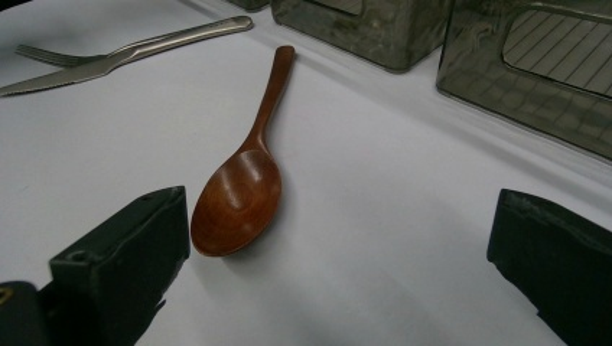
I want to know how far the spot at pixel (x=107, y=111) is from the camera. Answer in metres. -> 0.233 m
Could you check which is nearer to the camera, the spot at pixel (x=527, y=142) or the spot at pixel (x=427, y=15)? -> The spot at pixel (x=527, y=142)
What's the z-distance of the spot at pixel (x=199, y=175) from the camera (metres)? -> 0.181 m
What is the depth value of the spot at pixel (x=210, y=240) (metres)? -> 0.141 m
From where this photo was taken, how far away is the spot at pixel (x=410, y=237) (metres)? -> 0.141 m
Work out how far the spot at pixel (x=247, y=280) is from the camera's viewpoint. Answer in metres. -> 0.138 m
Using depth, how far is the spot at pixel (x=427, y=15) from the spot at pixel (x=210, y=240) (metres)? -> 0.192 m
